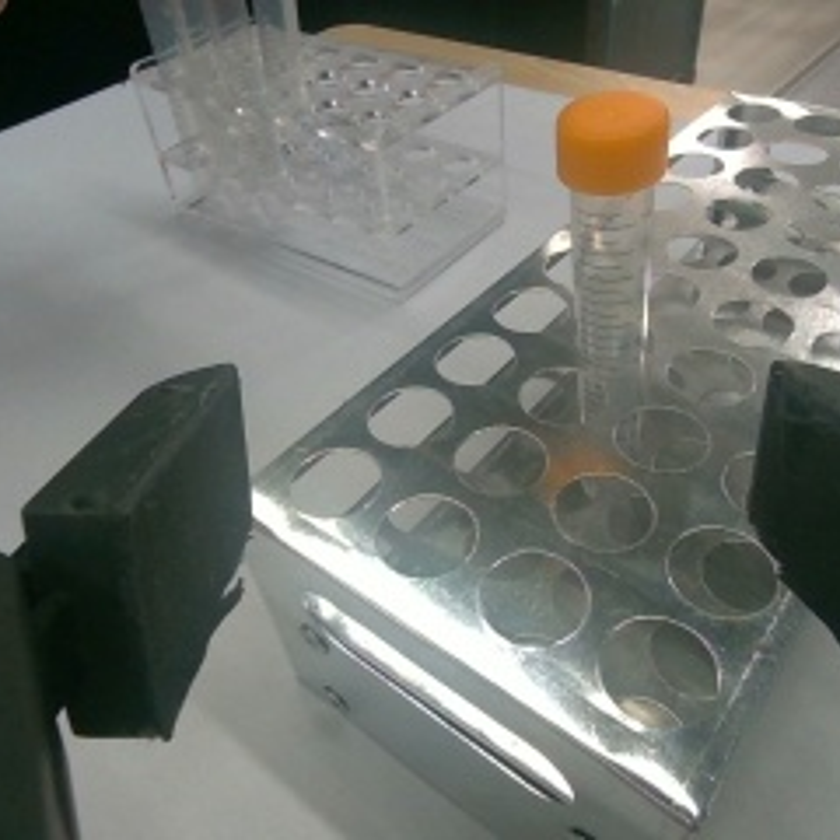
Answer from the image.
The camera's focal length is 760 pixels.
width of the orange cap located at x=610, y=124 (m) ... 0.019
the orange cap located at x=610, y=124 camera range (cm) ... 13.7
